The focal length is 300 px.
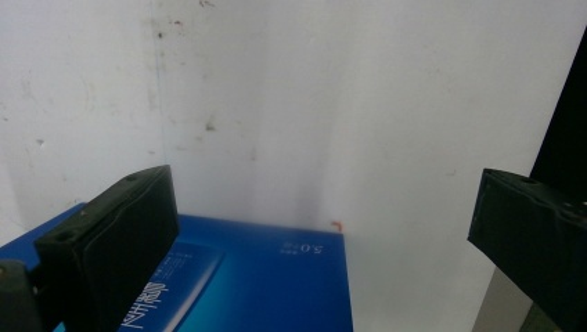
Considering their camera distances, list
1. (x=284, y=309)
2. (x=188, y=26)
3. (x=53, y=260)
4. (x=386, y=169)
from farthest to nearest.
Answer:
(x=386, y=169) → (x=188, y=26) → (x=284, y=309) → (x=53, y=260)

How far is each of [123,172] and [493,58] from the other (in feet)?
1.004

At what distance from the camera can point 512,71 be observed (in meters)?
0.211

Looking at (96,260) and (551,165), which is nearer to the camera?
(96,260)

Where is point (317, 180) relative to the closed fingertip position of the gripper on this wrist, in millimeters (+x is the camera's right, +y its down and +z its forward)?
(10, 4, 138)

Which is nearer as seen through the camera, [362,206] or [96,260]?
[96,260]

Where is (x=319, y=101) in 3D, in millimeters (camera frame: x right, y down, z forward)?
(19, -49, 229)

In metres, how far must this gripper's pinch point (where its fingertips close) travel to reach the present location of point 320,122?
0.129

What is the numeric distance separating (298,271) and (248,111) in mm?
126

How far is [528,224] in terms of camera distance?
0.237 ft

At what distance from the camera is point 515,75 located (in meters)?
0.212

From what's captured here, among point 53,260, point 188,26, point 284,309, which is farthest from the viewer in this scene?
point 188,26

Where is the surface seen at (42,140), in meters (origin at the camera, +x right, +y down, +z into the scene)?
(-0.219, -0.023, 0.259)

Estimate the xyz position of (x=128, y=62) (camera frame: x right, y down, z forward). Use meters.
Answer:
(-0.128, -0.080, 0.230)

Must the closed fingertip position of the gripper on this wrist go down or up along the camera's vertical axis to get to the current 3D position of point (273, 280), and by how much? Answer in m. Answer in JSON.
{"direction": "down", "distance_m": 0.069}

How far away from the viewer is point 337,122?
0.767ft

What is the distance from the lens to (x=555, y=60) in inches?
8.15

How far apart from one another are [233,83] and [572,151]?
0.268 m

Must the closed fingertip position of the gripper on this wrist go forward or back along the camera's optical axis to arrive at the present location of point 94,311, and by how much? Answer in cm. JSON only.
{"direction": "back", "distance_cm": 5.3}

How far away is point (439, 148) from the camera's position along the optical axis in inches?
9.24

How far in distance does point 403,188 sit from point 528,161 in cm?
9.6

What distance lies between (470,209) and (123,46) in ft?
1.001

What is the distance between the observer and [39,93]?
24.4 centimetres

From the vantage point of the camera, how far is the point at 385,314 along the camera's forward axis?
0.296m

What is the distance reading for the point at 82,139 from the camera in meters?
0.255

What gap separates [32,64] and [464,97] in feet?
1.098
